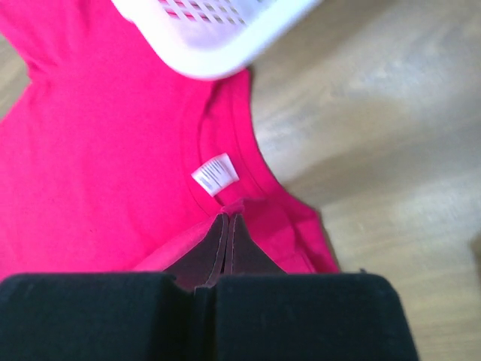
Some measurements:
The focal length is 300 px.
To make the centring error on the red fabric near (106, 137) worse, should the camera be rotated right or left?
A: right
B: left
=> A
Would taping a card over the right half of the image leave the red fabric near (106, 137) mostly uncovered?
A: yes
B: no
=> A
